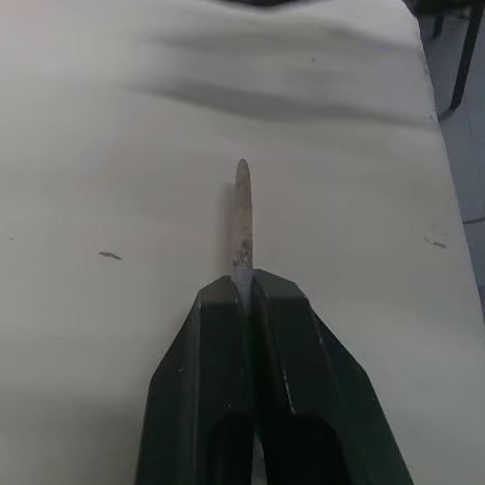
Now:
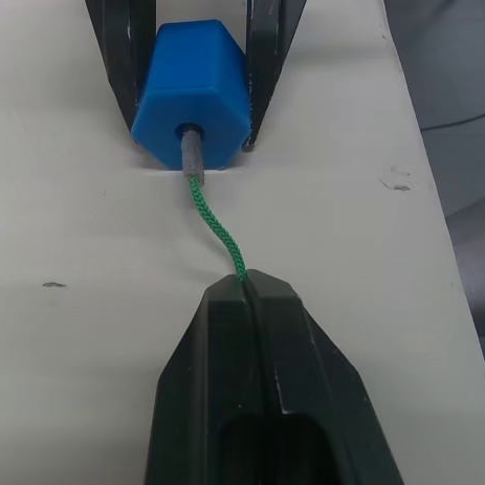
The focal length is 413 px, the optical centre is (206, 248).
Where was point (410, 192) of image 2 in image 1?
[445, 250]
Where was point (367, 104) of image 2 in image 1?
[413, 168]
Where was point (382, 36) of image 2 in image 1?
[429, 117]
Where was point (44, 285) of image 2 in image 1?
[100, 254]
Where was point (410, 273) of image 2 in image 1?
[442, 319]
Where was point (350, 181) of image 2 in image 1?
[394, 228]
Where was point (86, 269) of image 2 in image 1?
[144, 248]
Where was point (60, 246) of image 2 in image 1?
[121, 222]
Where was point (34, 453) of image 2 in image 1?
[65, 411]
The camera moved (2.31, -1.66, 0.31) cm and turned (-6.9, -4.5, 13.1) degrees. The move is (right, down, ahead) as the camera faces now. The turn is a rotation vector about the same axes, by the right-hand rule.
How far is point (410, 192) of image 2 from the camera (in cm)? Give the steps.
Same point in image 1: (445, 250)
Lens distortion: small
Corrected for the turn = (445, 250) rotated by (6.9, 4.5, -13.1) degrees = (482, 137)
Parallax in x = 482 - 410 = 72 px
Pixels from centre = 482 - 206 = 276 px
Depth = (focal length * move right - pixels from centre * move ahead) / parallax = (413 * 2.31 - 276 * 0.31) / 72 = (954.03 - 85.56) / 72 = 868.47 / 72 = 12.1 cm
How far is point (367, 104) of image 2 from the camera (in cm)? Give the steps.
Same point in image 1: (413, 168)
Lens distortion: small
Corrected for the turn = (413, 168) rotated by (6.9, 4.5, -13.1) degrees = (432, 57)
Parallax in x = 432 - 367 = 65 px
Pixels from centre = 432 - 206 = 226 px
Depth = (focal length * move right - pixels from centre * move ahead) / parallax = (413 * 2.31 - 226 * 0.31) / 65 = (954.03 - 70.06) / 65 = 883.97 / 65 = 13.6 cm
